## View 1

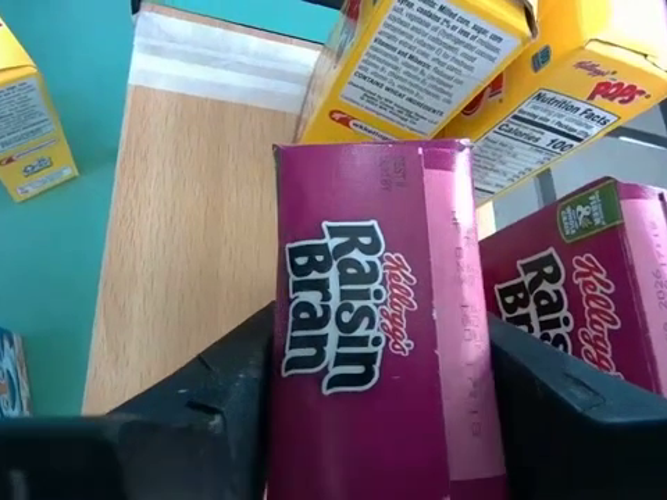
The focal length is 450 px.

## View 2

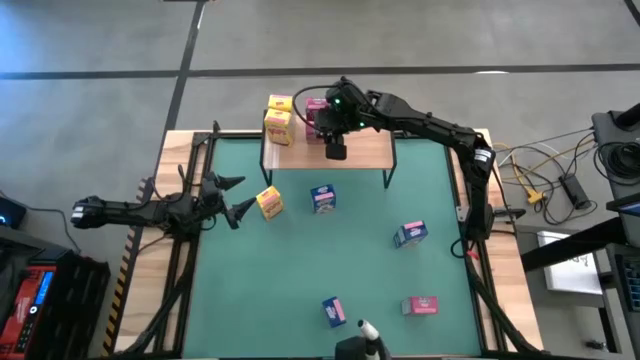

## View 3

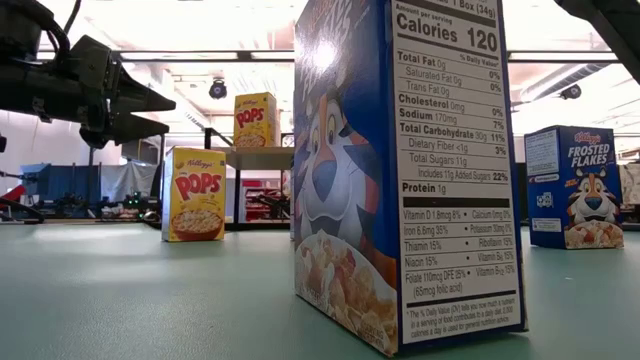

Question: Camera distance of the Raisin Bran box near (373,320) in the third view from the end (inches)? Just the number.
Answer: 3.0

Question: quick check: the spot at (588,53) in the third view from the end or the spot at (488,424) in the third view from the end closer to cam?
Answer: spot at (488,424) in the third view from the end

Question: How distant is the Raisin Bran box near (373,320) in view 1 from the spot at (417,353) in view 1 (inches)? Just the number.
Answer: 0.4

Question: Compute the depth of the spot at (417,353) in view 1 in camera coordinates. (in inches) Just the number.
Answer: 3.0

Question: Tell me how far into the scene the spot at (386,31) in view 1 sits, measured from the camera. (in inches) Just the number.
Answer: 5.2

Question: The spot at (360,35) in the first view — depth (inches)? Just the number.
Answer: 5.4

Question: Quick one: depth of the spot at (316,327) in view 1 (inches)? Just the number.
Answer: 3.1

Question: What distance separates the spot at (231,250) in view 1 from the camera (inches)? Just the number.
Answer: 7.7

